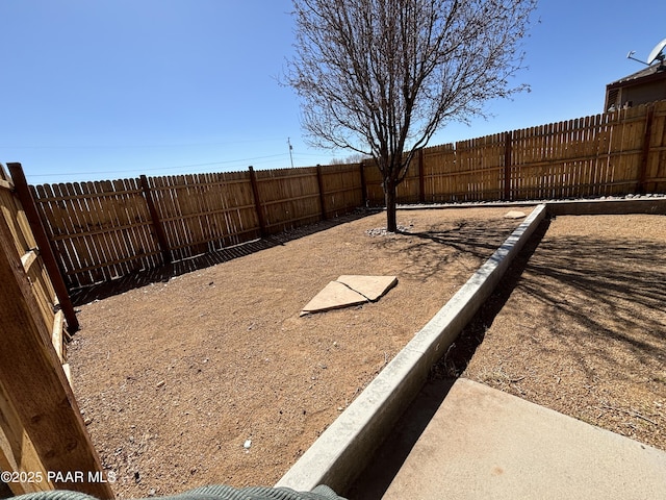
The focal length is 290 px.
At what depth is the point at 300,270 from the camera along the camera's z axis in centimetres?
502

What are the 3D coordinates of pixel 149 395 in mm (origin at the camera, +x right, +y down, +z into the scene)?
(-1434, 1134, 2248)

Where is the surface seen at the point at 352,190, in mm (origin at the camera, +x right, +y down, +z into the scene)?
(827, -2570, 12367)

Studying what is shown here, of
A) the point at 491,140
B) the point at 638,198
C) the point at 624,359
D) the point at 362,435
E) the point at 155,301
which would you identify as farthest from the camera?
the point at 491,140

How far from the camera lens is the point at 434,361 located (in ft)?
7.36

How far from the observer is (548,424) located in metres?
1.68

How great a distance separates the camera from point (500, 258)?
381 centimetres

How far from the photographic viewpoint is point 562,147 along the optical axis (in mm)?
8602

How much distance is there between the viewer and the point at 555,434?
1604mm

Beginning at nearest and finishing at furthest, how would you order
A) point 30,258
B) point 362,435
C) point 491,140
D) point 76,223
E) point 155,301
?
point 362,435
point 30,258
point 155,301
point 76,223
point 491,140

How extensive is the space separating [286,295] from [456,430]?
2.66m

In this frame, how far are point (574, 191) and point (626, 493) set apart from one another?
9969 mm

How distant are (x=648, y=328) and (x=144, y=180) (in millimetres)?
8204

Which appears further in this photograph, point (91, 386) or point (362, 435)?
point (91, 386)

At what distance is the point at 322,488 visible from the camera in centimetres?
101

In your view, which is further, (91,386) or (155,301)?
(155,301)

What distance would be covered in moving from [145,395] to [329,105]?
259 inches

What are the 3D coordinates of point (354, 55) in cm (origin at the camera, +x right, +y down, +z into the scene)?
(45, -408, 606)

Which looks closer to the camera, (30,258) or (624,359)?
(624,359)

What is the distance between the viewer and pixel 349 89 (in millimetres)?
6391

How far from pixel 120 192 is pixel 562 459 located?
768cm

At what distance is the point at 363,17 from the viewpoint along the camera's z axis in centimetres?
570

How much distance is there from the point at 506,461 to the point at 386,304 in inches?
73.5
